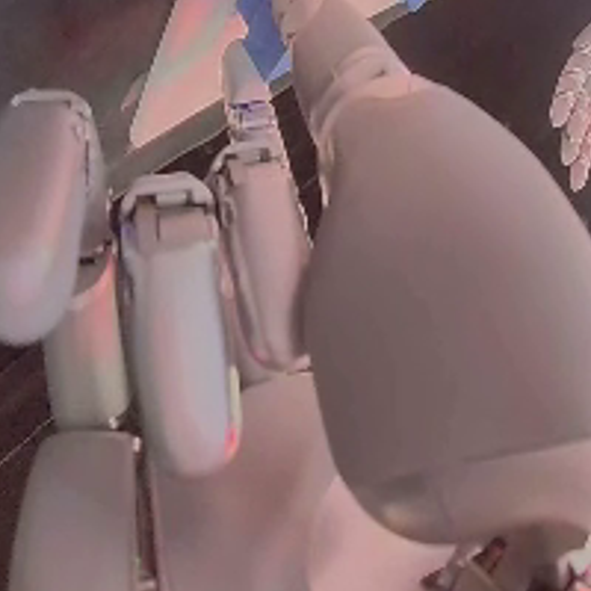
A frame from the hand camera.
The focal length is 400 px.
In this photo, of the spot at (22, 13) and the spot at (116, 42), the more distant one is the spot at (116, 42).
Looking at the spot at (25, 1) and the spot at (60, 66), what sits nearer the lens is the spot at (25, 1).
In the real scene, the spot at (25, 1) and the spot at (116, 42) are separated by 4 centimetres, point to point.
